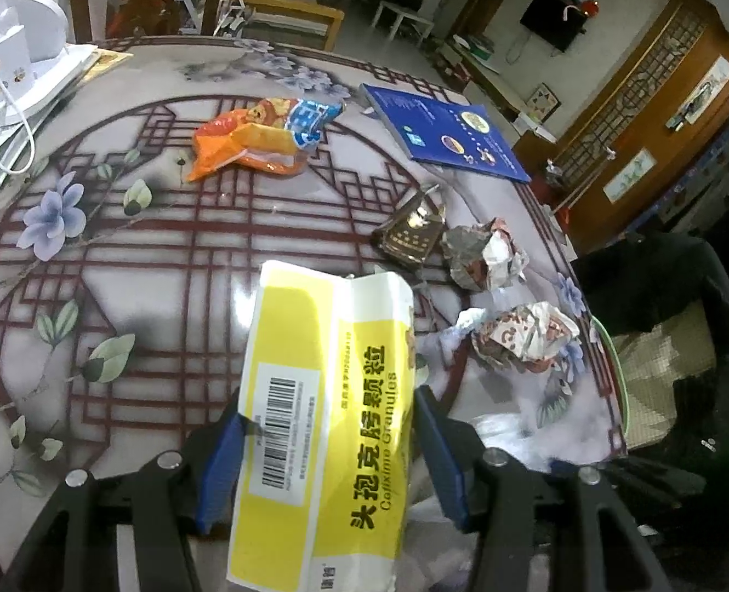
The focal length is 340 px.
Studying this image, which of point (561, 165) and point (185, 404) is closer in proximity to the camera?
point (185, 404)

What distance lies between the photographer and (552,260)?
413mm

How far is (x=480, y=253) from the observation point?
265 mm

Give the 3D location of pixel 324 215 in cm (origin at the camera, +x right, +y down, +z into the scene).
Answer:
(-3.4, -7.0, 28.6)

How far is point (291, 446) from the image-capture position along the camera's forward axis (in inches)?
3.76

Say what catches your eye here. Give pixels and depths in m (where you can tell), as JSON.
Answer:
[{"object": "orange snack bag", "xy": [255, 136], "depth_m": 0.248}, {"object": "patterned table", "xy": [161, 270], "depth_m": 0.204}, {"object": "wall-mounted black screen", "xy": [550, 19]}, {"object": "carved wooden partition", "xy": [666, 101]}, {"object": "yellow medicine box", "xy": [326, 412], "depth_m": 0.100}]

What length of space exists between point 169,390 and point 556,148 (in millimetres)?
2932

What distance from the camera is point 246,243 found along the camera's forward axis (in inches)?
9.52

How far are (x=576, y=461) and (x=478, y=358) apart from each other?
0.168 m

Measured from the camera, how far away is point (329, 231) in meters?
0.278

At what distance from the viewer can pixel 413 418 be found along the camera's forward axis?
10.6 cm

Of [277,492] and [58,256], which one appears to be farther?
[58,256]

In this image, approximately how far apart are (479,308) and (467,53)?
3.732 m

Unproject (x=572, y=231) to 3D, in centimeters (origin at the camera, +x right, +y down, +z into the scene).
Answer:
(158.4, -49.5, 217.5)

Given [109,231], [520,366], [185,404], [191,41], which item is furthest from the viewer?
[191,41]

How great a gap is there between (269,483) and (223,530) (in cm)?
10.3

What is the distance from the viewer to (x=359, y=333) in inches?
4.34

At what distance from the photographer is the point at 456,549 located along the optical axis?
186mm
